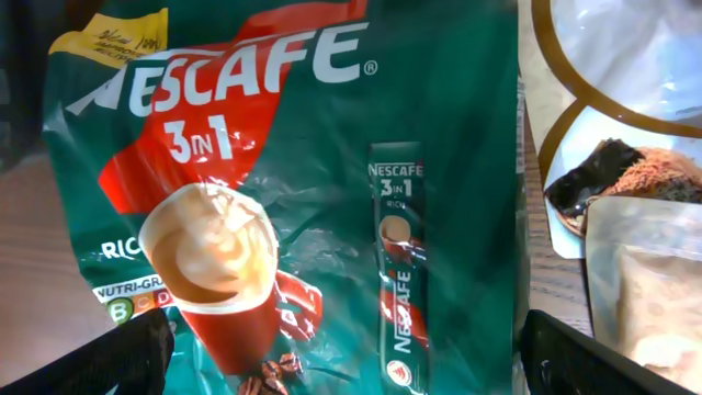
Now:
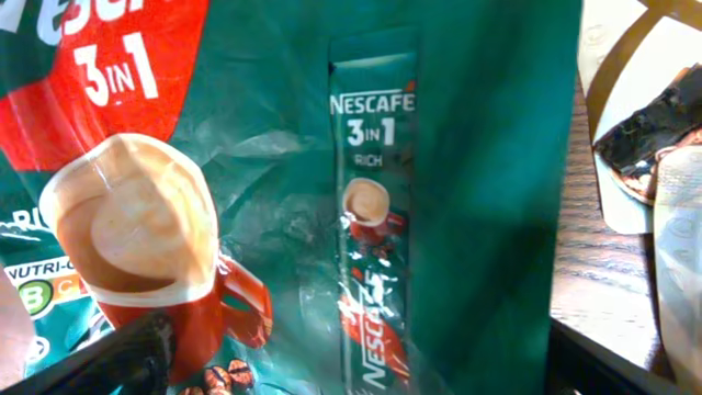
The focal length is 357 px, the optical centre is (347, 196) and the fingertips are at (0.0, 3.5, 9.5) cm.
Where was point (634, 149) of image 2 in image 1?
[571, 197]
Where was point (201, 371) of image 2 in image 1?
[259, 364]
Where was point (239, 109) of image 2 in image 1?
[299, 169]
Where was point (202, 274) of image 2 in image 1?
[260, 287]
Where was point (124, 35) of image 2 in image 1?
[209, 116]
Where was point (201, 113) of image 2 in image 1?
[268, 171]
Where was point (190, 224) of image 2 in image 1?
[251, 249]
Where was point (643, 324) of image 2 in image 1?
[583, 327]
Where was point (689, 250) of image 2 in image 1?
[608, 271]
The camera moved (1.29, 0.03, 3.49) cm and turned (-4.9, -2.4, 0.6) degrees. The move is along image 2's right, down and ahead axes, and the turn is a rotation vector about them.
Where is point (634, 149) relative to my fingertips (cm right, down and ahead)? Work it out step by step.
Same point in image 1: (571, 197)
Lens distortion: small
With the camera's turn undone = (571, 197) rotated by (4.9, 2.4, -0.6) degrees = (593, 163)
Shift in x = 593 − 634 = -41 px
Pixels from centre = 593 − 347 = 246 px
Depth = (focal length × move right − pixels from centre × move ahead) ÷ shift = (357 × 1.29 − 246 × 3.49) ÷ (-41) = (460.53 − 858.54) ÷ (-41) = -398.01 ÷ (-41) = 9.7 cm
Right of the camera = (x − centre x) × depth ÷ focal length = (634 − 347) × 9.7 ÷ 357 = 7.8 cm
Down from the camera = (y − centre y) × depth ÷ focal length = (149 − 196) × 9.7 ÷ 357 = -1.3 cm
From the fingertips = (right, down, depth) − fingertips = (7.8, -1.3, 9.7) − (0.0, 3.5, 9.5) = (7.8, -4.8, 0.2) cm
Between the fingers? no
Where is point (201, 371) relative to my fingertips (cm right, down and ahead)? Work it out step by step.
Same point in image 1: (259, 364)
Lens distortion: small
With the camera's turn undone = (259, 364) rotated by (4.9, 2.4, -0.6) degrees = (279, 328)
Shift in x = 279 − 201 = 78 px
Pixels from centre = 279 − 347 = -68 px
Depth = (focal length × move right − pixels from centre × move ahead) ÷ shift = (357 × 1.29 − (-68) × 3.49) ÷ 78 = (460.53 − (-237.32)) ÷ 78 = 697.85 ÷ 78 = 8.9 cm
Right of the camera = (x − centre x) × depth ÷ focal length = (201 − 347) × 8.9 ÷ 357 = -3.6 cm
Down from the camera = (y − centre y) × depth ÷ focal length = (371 − 196) × 8.9 ÷ 357 = 4.4 cm
From the fingertips = (right, down, depth) − fingertips = (-3.6, 4.4, 8.9) − (0.0, 3.5, 9.5) = (-3.6, 0.9, -0.6) cm
Between the fingers? maybe
